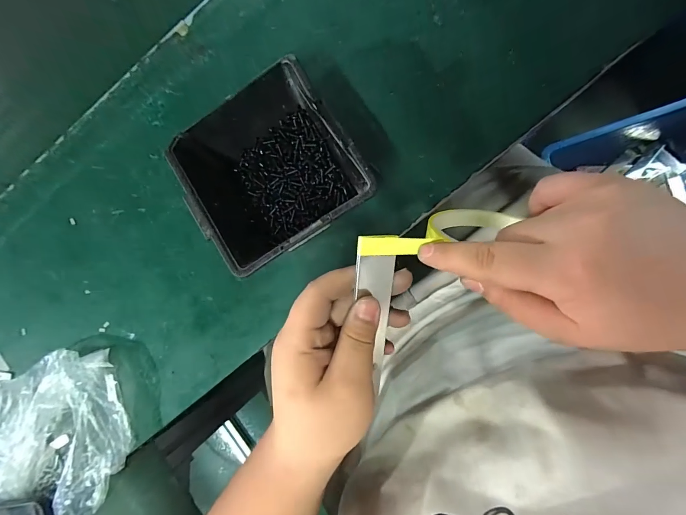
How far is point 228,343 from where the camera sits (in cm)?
30.7

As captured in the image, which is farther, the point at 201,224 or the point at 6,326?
the point at 6,326

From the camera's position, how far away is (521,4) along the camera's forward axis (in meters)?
0.276

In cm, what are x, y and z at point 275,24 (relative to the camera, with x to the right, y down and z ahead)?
(-6.1, -21.2, 31.1)

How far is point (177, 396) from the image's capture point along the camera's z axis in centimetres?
31.1

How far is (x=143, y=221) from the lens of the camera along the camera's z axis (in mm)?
322

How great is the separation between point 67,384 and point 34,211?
0.174 m

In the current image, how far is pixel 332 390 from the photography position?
19.7 cm

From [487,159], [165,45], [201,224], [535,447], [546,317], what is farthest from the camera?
[165,45]

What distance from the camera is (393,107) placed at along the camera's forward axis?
290mm

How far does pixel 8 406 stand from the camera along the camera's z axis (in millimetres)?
297

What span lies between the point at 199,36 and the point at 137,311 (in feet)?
0.860

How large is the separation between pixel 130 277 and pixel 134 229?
1.79 inches

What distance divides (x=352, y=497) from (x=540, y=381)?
0.551ft

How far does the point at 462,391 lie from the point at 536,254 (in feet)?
0.442

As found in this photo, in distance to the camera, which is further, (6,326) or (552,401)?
(6,326)

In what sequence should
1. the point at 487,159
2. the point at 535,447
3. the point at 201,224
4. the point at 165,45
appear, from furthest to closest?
the point at 165,45, the point at 487,159, the point at 201,224, the point at 535,447

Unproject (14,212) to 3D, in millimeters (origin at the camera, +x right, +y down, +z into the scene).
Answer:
(-333, -45, 345)

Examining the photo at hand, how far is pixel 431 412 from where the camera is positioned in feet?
0.863

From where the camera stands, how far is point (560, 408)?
20.9 cm

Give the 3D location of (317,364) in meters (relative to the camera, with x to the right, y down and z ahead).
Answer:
(-0.015, 0.064, 0.202)

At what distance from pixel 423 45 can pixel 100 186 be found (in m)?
0.322

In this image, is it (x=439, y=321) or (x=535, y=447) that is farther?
(x=439, y=321)
